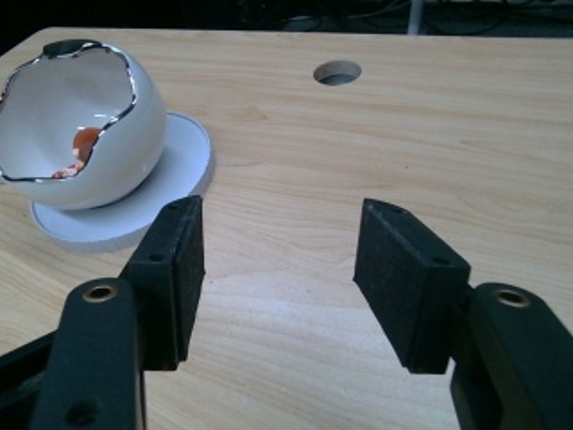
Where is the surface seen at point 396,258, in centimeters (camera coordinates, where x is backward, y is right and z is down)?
(-8.6, 2.3, 0.9)

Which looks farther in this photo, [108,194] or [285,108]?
[285,108]

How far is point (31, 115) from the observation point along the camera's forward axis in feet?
1.02

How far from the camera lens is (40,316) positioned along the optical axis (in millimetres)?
263

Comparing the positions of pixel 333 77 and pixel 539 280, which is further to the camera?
pixel 333 77

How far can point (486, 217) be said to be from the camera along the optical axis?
27.7 centimetres

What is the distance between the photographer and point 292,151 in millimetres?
345

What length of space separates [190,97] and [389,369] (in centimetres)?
33.8

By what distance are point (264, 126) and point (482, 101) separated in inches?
7.65

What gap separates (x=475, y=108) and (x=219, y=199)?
9.27 inches

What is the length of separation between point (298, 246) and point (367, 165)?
95 millimetres

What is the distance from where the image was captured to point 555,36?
5.364 feet

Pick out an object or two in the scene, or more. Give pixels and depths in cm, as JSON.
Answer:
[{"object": "bowl", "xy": [81, 135], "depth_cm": 30.0}]

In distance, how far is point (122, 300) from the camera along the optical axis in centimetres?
6.4

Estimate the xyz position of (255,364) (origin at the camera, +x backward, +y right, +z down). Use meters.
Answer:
(-0.227, -0.019, 0.088)

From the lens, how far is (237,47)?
485 millimetres

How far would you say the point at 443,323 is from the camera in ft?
0.26

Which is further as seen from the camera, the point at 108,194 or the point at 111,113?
the point at 111,113
